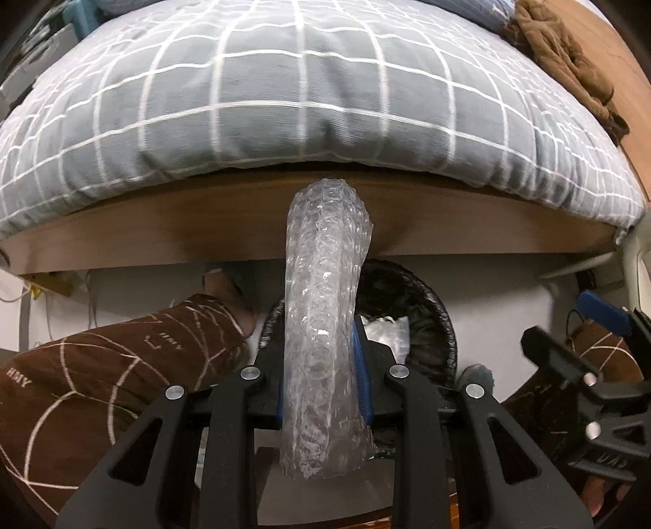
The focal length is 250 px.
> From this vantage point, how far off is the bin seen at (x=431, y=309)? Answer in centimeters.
approx. 34.3 cm
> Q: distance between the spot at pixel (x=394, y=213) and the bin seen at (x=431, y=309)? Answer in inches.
approx. 7.0 in
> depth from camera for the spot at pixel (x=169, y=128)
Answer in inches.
approx. 4.2 in
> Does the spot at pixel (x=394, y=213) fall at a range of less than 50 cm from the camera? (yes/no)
yes
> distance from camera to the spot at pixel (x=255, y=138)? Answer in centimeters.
approx. 12.1 cm
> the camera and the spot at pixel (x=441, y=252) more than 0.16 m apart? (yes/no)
yes
